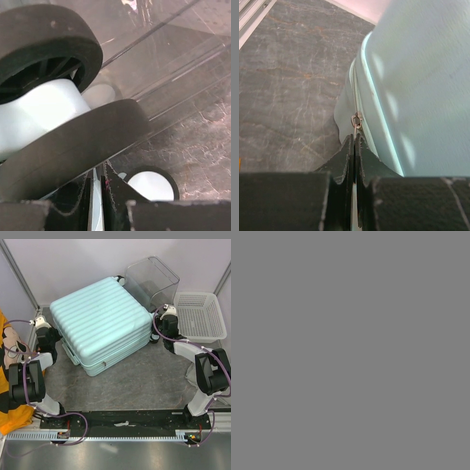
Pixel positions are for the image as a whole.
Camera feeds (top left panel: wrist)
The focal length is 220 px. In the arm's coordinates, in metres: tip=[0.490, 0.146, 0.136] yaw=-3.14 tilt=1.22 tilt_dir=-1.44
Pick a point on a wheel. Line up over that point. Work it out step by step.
Wheel: at (73, 146)
Going straight down, the gripper lands at: (96, 163)
Error right in the picture ≈ 0.015 m, after correcting for the viewing angle (in raw pixels, the point is left of the landing spot)
Error up in the picture ≈ -0.008 m, after correcting for the viewing angle (in raw pixels, the point is above the landing spot)
Picture right, in the arm's axes = (cos(yaw), sin(yaw)) = (cos(-3.14), sin(-3.14)) = (-1.000, -0.002)
Picture up, in the arm's axes = (-sin(yaw), cos(yaw)) = (0.002, -1.000)
Move = error right × picture right + error up × picture up = 0.015 × (-1.000, -0.002) + (-0.008) × (0.002, -1.000) = (-0.015, 0.008) m
New position = tip + move = (0.490, 0.146) + (-0.015, 0.008) = (0.475, 0.154) m
Length of the move = √((-0.015)² + 0.008²) = 0.017 m
Lined up already (within 0.02 m)? 0.017 < 0.02, so yes
